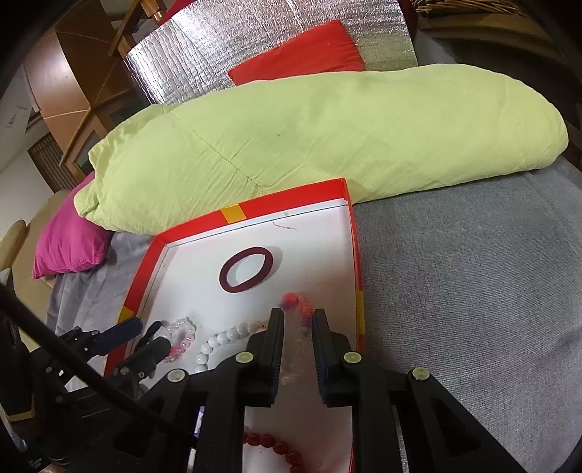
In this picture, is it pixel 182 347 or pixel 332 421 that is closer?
pixel 332 421

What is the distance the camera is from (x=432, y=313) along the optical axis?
123 millimetres

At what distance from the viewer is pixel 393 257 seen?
0.526ft

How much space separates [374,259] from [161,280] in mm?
250

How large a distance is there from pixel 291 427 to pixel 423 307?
11.3 centimetres

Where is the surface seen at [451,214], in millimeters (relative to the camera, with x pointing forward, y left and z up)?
(161, -139, 37)

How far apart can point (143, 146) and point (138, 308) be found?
0.709 ft

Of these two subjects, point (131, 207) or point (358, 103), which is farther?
point (131, 207)

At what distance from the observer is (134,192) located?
245mm

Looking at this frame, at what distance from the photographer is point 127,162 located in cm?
23.6

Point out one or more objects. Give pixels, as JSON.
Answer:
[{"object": "clear bracelet", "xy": [295, 338]}]

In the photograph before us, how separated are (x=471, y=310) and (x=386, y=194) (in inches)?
5.09

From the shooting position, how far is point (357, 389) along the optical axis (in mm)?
63

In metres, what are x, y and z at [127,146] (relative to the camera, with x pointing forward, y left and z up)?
(0.258, 0.277, 0.182)

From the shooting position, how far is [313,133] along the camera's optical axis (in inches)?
7.22

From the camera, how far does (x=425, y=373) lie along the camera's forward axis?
0.062 m

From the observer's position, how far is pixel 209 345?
15.7 centimetres

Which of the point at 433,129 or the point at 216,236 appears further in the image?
the point at 216,236
